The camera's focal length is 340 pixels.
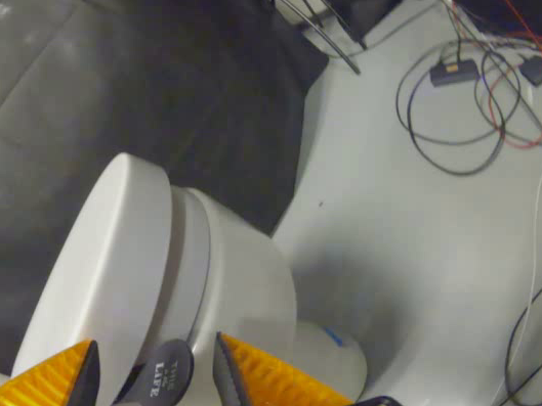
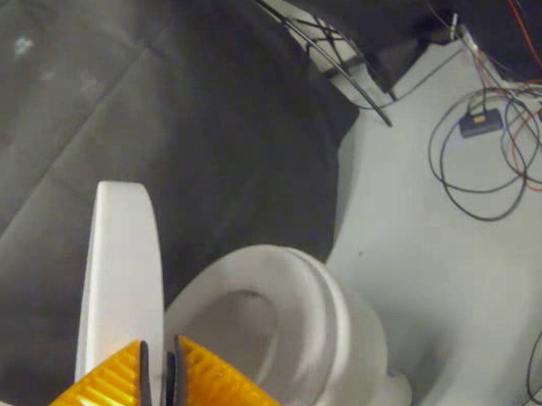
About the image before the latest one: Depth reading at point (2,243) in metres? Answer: 0.506
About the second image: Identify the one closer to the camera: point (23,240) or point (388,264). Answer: point (23,240)
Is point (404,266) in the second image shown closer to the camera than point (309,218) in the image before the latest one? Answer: yep
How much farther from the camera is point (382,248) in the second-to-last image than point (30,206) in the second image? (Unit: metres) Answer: 0.136
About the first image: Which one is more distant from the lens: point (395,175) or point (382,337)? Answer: point (395,175)
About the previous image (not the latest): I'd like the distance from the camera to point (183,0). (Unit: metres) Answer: 0.617
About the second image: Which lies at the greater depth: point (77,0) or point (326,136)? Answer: point (326,136)
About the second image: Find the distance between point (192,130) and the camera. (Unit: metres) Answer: 0.660
